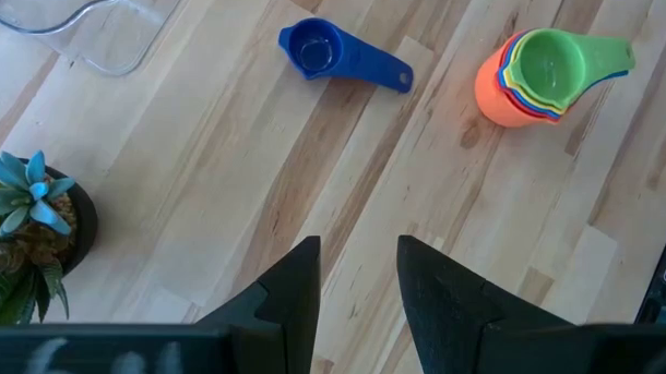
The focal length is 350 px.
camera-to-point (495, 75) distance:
12.4 in.
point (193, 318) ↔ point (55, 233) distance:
5.3 in.
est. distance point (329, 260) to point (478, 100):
8.5 in.
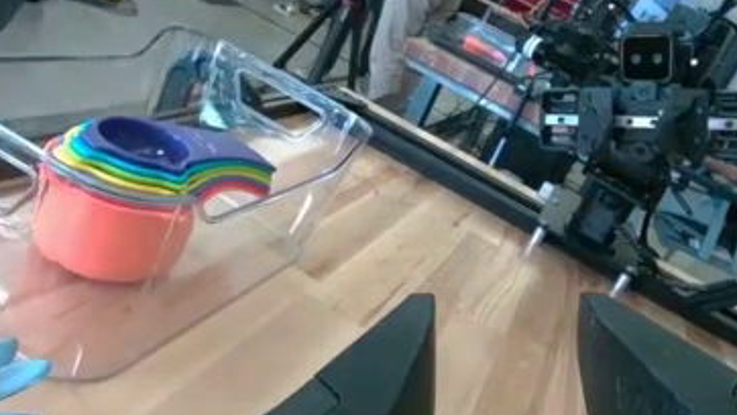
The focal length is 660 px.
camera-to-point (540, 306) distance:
23.0 in.
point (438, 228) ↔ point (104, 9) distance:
126.9 in.
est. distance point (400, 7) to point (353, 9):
20.9 in.
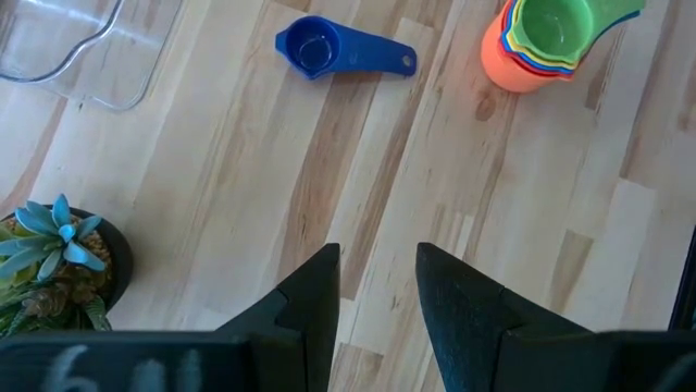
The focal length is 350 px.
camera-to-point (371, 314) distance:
13.2 in.
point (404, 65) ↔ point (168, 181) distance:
9.8 in.
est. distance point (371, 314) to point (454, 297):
10.7 in.
